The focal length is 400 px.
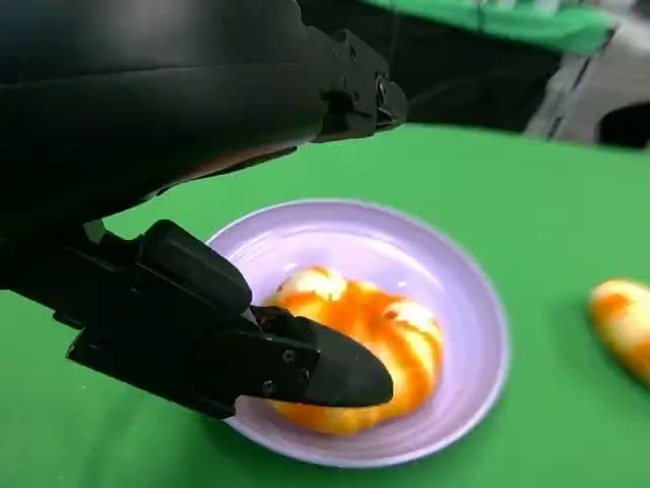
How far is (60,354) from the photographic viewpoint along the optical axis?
227 mm

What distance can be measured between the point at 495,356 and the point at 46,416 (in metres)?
0.247

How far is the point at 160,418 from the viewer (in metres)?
0.205

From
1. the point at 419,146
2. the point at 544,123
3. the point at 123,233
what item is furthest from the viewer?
the point at 544,123

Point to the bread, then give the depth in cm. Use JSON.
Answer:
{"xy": [391, 336], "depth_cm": 22.3}

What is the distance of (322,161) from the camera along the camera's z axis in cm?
44.2

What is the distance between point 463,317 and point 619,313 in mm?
110

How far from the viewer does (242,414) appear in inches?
7.63

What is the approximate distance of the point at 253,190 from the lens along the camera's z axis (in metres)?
0.383

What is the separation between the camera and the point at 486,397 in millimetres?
213

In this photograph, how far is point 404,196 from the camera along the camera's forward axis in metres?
0.406

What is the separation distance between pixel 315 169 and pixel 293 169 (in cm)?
2.4

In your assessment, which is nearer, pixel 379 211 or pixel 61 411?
pixel 61 411

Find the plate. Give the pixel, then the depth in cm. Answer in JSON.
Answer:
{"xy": [463, 280], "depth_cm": 29.8}

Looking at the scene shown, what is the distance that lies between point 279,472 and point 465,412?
0.101 meters

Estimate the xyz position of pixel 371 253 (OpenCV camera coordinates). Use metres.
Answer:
(0.033, 0.007, 0.321)

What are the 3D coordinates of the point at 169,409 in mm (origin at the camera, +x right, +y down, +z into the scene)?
(-85, 87, 210)

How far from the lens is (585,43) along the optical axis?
0.843 metres

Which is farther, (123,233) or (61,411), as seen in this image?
(123,233)
